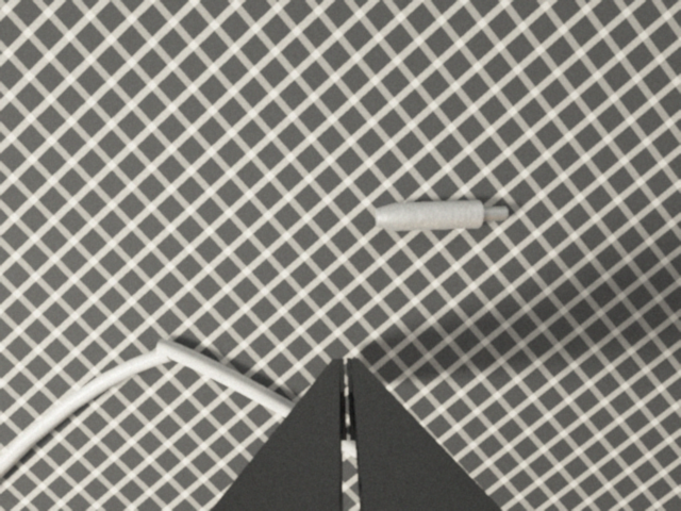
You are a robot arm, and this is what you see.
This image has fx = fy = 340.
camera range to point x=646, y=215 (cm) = 13.8
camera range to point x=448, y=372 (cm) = 14.5
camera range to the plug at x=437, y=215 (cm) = 12.7
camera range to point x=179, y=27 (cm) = 12.9
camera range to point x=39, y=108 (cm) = 13.2
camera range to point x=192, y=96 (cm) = 13.2
